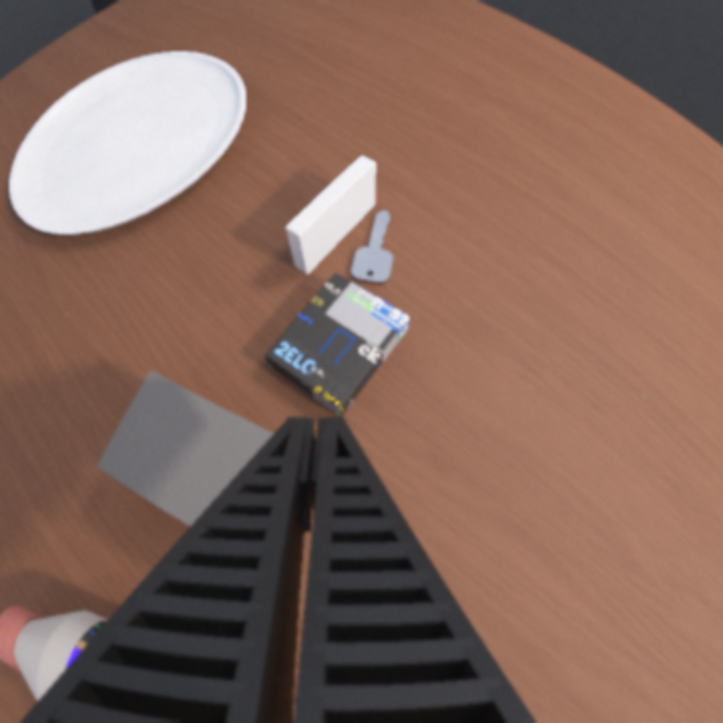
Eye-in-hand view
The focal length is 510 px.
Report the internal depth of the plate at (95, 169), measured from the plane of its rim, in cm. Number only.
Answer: 1.1
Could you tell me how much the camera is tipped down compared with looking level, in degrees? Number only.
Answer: 68
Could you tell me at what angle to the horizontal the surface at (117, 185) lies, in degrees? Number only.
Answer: 0
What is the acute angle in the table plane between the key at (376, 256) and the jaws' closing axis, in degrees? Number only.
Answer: 78
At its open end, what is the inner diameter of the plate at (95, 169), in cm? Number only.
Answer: 18.4
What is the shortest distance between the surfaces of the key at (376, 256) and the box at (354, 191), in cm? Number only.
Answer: 0.6
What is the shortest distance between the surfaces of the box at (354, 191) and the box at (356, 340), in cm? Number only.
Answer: 1.8
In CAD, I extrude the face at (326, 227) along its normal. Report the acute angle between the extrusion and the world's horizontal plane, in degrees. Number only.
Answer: 0
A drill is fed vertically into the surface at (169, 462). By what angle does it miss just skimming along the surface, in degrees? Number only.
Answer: 90
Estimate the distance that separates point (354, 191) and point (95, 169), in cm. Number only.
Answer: 19.9
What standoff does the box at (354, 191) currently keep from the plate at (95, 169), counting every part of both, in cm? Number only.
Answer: 8.8
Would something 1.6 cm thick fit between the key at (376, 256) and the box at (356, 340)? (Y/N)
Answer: N.
